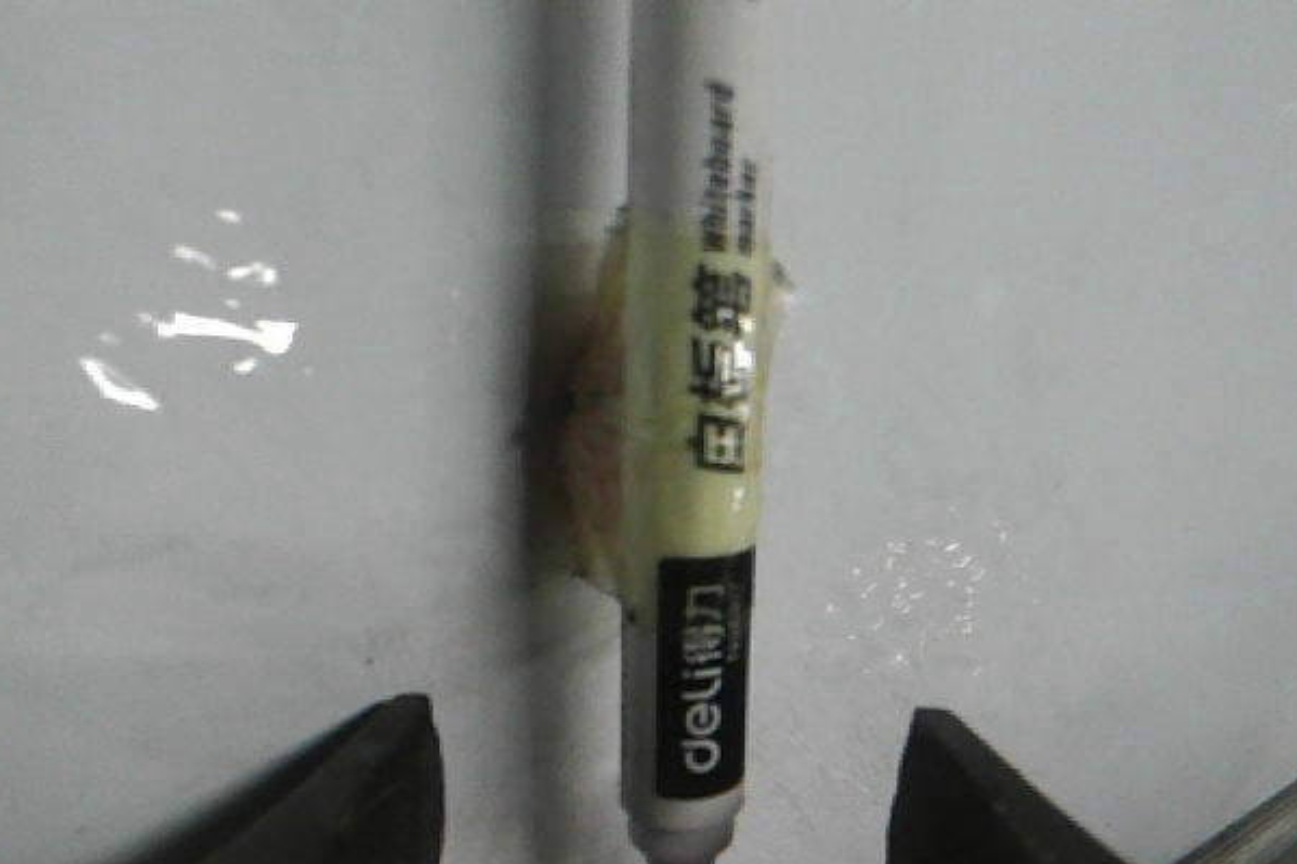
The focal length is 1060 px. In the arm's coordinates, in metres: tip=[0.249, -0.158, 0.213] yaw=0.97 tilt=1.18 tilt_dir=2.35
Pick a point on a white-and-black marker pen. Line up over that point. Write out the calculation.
White-and-black marker pen: at (696, 544)
Spot straight below the gripper: (657, 788)
Gap right in the image ≈ -0.006 m (measured in the arm's xy plane; from this camera angle, the point appears right of the landing spot)
Gap up in the image ≈ 0.016 m
Image right, in the arm's axes = (cos(yaw), sin(yaw)) = (cos(0.97), sin(0.97)) = (0.565, 0.825)
Image up, in the arm's axes = (-sin(yaw), cos(yaw)) = (-0.825, 0.565)
Move = gap right · image right + gap up · image up = -0.006 · (0.565, 0.825) + 0.016 · (-0.825, 0.565) = (-0.017, 0.004) m
Target = tip + move = (0.249, -0.158) + (-0.017, 0.004) = (0.232, -0.154) m
Length of the move = √((-0.017)² + 0.004²) = 0.017 m
Lined up already (within 0.02 m)? 0.017 < 0.02, so yes
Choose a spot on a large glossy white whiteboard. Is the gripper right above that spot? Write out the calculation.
Large glossy white whiteboard: at (1103, 284)
Spot straight below the gripper: (657, 788)
Gap right in the image ≈ 0.069 m
Gap up in the image ≈ 0.098 m
Image right, in the arm's axes = (cos(yaw), sin(yaw)) = (cos(0.97), sin(0.97)) = (0.565, 0.825)
Image up, in the arm's axes = (-sin(yaw), cos(yaw)) = (-0.825, 0.565)
Move = gap right · image right + gap up · image up = 0.069 · (0.565, 0.825) + 0.098 · (-0.825, 0.565) = (-0.042, 0.112) m
Target = tip + move = (0.249, -0.158) + (-0.042, 0.112) = (0.207, -0.046) m
Length of the move = √((-0.042)² + 0.112²) = 0.120 m
Lined up (within 0.02 m)? 0.120 ≥ 0.02, so no
